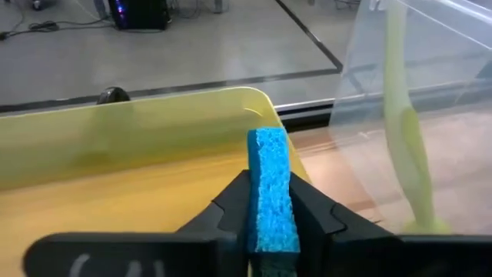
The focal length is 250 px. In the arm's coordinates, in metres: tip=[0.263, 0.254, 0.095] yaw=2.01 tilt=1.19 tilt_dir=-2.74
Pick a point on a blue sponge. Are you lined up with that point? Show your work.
Blue sponge: at (272, 191)
Where the gripper would land if lowered straight down: (270, 184)
Offset right in the picture ≈ -0.003 m
Offset up in the picture ≈ -0.018 m
Picture right, in the arm's axes = (cos(yaw), sin(yaw)) = (cos(2.01), sin(2.01)) = (-0.425, 0.905)
Picture up, in the arm's axes = (-sin(yaw), cos(yaw)) = (-0.905, -0.425)
Move = offset right × picture right + offset up × picture up = -0.003 × (-0.425, 0.905) + (-0.018) × (-0.905, -0.425) = (0.018, 0.005) m
Target = tip + move = (0.263, 0.254) + (0.018, 0.005) = (0.281, 0.259) m
Distance to move = √(0.018² + 0.005²) = 0.019 m
Lined up (within 0.02 m)? 0.019 < 0.02, so yes
